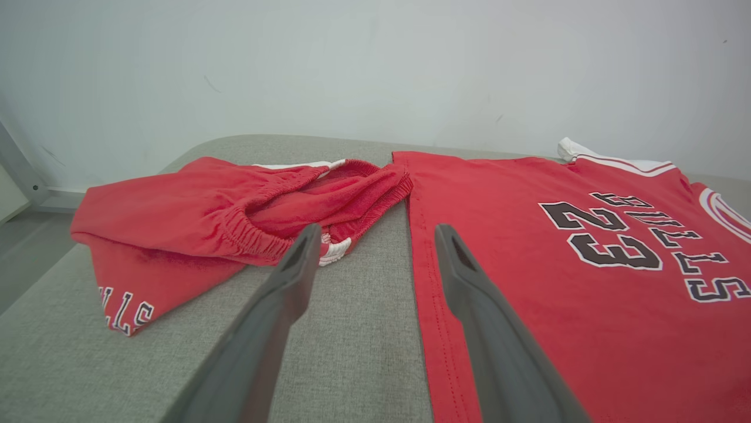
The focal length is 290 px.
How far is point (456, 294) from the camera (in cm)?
8.2
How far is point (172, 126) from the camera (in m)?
0.60
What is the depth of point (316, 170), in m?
0.27
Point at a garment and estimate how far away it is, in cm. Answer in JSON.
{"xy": [173, 228], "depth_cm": 17.8}
